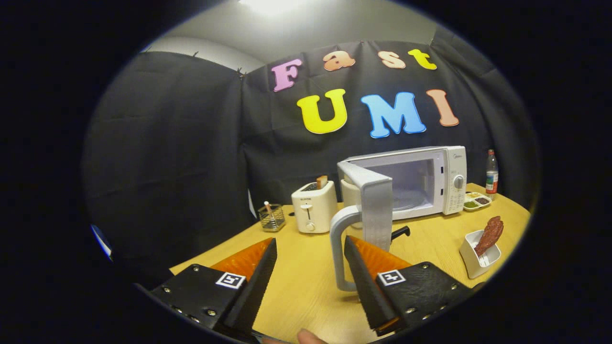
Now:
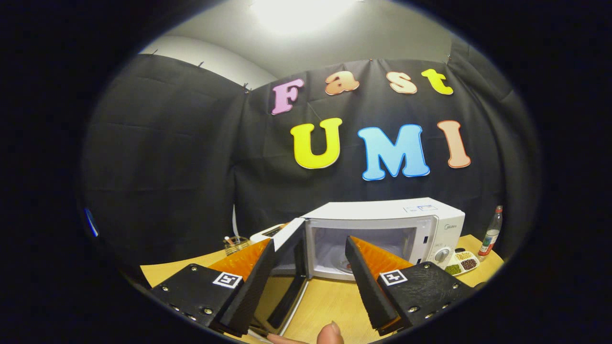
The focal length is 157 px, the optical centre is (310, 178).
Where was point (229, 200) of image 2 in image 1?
[242, 178]
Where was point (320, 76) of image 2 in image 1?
[315, 56]
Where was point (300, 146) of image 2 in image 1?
[308, 115]
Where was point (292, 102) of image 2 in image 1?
[293, 79]
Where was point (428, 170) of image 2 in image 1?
[424, 128]
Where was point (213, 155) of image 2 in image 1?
[220, 134]
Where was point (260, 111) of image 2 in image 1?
[262, 89]
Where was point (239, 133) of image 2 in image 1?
[242, 111]
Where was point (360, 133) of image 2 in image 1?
[363, 99]
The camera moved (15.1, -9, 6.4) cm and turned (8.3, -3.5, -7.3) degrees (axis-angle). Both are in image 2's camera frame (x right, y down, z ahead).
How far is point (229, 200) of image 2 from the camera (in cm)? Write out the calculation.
In image 1: (242, 178)
Lens distortion: too large to triangulate
Estimated depth ~ 94.0 cm
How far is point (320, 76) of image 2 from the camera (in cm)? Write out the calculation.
In image 1: (315, 56)
Lens distortion: too large to triangulate
Estimated depth ~ 91.1 cm
